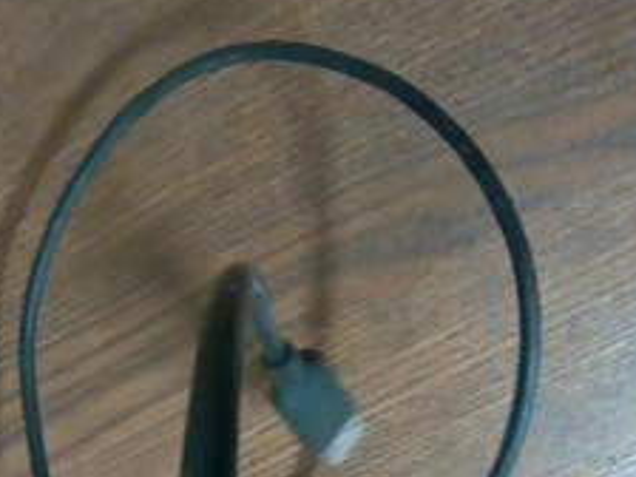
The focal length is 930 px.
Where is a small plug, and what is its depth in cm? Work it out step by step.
Location: (310, 398)
Opposite edges: (283, 358), (348, 451)
Apparent span = sqrt((348 - 283)^2 + (451 - 358)^2) = 113 px
Physical span: about 3.0 cm
Depth = focal length * physical span / apparent span = 930 * 3.0 / 113 = 24.7 cm
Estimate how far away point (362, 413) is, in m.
0.24
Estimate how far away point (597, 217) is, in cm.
22.4
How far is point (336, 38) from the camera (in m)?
0.23
